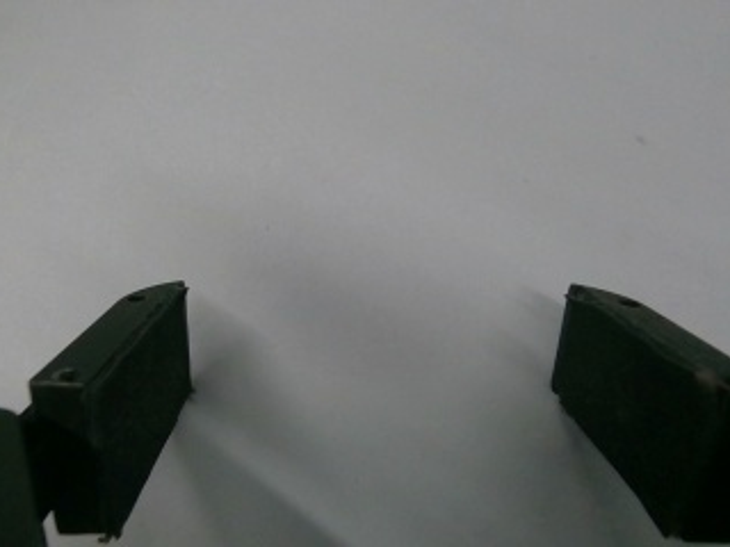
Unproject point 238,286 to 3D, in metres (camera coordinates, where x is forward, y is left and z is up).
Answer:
(0.115, 0.030, -0.003)

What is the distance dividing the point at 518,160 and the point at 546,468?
7.8cm

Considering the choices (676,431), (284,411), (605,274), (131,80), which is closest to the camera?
(676,431)

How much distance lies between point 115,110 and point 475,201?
106 millimetres

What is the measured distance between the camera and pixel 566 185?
0.134 m

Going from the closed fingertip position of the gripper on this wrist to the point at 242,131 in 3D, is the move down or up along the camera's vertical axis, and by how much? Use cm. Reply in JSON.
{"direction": "up", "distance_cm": 4.7}

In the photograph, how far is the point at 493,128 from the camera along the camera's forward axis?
0.469 feet

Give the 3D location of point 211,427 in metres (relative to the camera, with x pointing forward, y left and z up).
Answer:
(0.100, 0.032, -0.032)

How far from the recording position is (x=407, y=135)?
0.459 ft

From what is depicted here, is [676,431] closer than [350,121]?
Yes

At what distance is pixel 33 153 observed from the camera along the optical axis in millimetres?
130

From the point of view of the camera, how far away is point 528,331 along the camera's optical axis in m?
0.114

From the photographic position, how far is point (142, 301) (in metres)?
0.078

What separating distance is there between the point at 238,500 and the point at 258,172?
0.263 ft

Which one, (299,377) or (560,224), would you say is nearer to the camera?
(299,377)

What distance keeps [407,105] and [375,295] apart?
62mm

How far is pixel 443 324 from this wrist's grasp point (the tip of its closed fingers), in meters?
0.019

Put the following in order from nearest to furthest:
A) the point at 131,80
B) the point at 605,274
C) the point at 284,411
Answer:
the point at 284,411
the point at 605,274
the point at 131,80

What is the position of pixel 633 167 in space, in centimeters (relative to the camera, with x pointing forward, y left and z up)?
(13.9, -7.1, 2.8)

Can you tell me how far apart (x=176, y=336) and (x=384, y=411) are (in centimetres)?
4.6

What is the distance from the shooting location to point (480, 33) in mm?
163

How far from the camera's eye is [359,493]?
0.315 ft

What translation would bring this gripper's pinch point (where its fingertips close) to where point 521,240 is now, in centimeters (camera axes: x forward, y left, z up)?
(1.3, -3.9, 1.5)

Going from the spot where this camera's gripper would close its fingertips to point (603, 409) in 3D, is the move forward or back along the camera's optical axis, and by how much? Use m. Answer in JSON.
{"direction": "back", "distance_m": 0.034}

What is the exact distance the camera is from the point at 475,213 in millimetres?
129

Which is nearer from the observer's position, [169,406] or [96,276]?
[169,406]

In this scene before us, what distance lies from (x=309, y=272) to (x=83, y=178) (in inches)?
2.66
